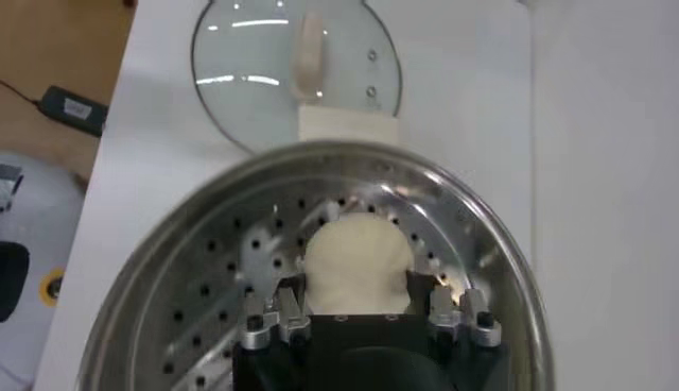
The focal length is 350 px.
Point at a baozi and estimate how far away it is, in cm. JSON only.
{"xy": [355, 262], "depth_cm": 23.6}
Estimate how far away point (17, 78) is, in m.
1.00
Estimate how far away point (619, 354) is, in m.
0.52
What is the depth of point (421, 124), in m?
0.52
